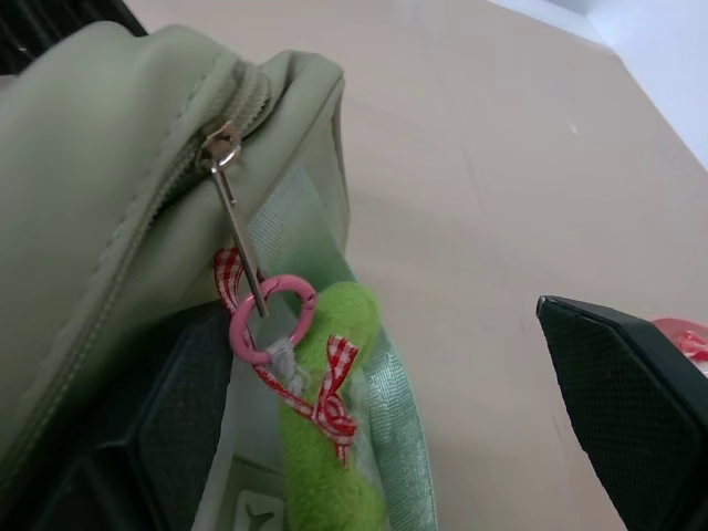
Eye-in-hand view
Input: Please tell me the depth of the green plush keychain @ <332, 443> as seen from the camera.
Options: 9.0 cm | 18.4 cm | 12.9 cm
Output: 9.0 cm
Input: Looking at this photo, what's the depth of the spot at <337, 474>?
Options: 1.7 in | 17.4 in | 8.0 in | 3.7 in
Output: 3.7 in
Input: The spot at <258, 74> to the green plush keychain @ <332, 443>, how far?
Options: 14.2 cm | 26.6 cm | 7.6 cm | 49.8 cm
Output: 7.6 cm
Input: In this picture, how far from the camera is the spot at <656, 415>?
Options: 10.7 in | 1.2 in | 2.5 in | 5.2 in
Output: 2.5 in
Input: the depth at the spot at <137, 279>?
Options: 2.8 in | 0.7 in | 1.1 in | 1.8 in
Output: 2.8 in
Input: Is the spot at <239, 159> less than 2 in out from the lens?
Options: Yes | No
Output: No
